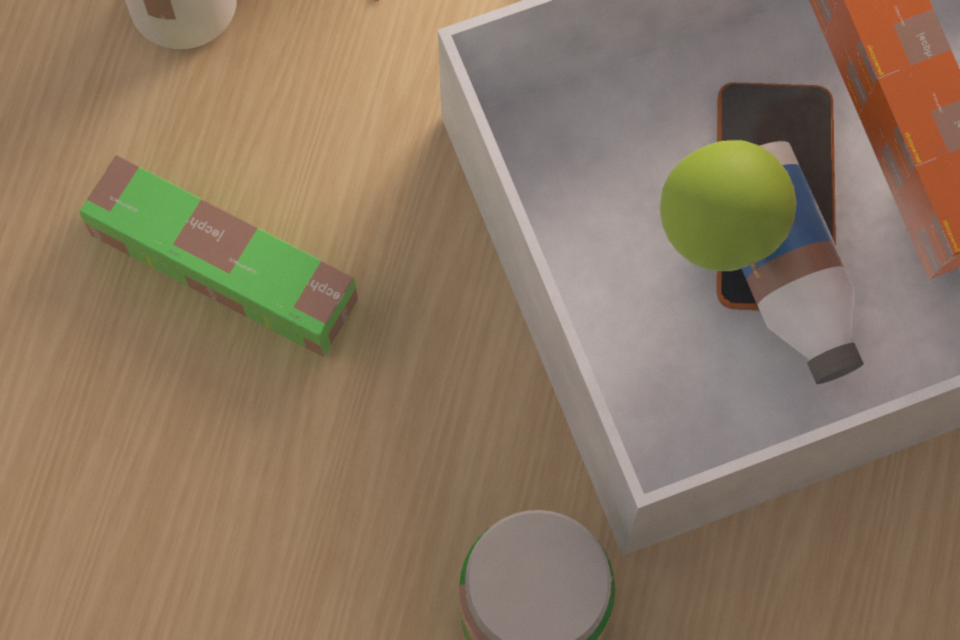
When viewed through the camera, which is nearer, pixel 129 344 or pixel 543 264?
pixel 543 264

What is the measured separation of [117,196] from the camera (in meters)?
1.194

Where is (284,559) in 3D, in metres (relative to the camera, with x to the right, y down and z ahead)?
(-0.114, 0.140, 1.165)

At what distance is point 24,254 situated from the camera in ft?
4.022

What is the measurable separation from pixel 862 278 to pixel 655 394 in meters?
0.148

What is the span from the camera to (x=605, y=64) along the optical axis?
4.134 ft

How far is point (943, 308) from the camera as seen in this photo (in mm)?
1212

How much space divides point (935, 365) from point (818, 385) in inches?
2.84

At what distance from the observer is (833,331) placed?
1154 millimetres

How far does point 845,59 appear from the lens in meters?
1.143

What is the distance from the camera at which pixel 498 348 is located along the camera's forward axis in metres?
1.207

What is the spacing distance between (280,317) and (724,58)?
0.331 m

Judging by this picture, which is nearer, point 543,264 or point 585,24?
point 543,264

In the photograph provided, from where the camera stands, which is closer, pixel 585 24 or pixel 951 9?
pixel 585 24

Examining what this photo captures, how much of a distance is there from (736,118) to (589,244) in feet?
0.404

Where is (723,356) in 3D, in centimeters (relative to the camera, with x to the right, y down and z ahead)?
(14.7, 2.2, 120.2)

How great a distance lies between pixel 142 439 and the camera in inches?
46.78

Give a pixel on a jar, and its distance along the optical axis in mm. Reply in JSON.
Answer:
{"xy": [536, 581], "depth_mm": 1064}
